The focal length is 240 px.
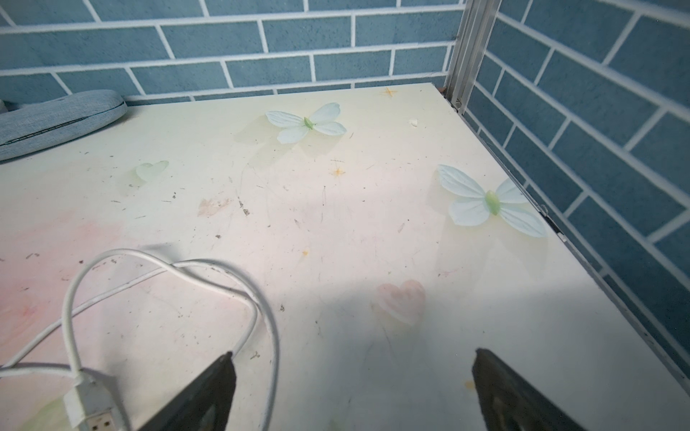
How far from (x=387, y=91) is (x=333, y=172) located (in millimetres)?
207

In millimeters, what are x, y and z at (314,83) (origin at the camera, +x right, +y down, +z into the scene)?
(-52, -203, 377)

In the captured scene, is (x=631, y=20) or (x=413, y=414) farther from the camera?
(x=631, y=20)

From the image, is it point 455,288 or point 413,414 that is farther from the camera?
point 455,288

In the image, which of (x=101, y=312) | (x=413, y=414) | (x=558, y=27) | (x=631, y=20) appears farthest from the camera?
(x=558, y=27)

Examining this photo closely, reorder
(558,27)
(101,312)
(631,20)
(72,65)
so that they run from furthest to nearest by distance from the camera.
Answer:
(72,65)
(558,27)
(631,20)
(101,312)

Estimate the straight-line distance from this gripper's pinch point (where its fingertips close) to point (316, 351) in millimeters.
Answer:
75

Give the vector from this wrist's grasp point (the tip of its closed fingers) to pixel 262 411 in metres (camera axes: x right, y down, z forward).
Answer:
(-0.051, 0.052, 0.046)

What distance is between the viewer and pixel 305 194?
25.0 centimetres

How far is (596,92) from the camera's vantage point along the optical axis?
233 millimetres

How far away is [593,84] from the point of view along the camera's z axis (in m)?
0.235

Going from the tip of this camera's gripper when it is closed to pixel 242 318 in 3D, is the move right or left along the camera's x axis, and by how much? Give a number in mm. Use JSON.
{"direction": "left", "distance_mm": 77}

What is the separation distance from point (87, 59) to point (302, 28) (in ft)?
0.956

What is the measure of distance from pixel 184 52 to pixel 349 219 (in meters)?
0.331

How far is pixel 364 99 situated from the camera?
383 millimetres

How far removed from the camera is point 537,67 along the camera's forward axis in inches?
11.57

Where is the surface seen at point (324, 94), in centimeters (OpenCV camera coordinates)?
(-3.9, -19.2, 38.9)

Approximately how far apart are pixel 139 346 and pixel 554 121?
0.435 metres

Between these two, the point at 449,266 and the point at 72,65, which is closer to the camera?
the point at 449,266

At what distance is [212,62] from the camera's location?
0.346 m

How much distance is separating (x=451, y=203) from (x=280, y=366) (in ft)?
0.664

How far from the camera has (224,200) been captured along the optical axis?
0.244 m

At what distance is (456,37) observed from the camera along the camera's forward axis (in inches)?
13.84

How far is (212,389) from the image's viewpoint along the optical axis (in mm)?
79

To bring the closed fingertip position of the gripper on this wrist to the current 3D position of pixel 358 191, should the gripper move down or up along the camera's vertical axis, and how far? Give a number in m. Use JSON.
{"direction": "up", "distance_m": 0.081}

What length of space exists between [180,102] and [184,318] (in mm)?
339

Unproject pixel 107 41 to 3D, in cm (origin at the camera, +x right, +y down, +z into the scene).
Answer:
(-31.6, -22.2, 31.8)
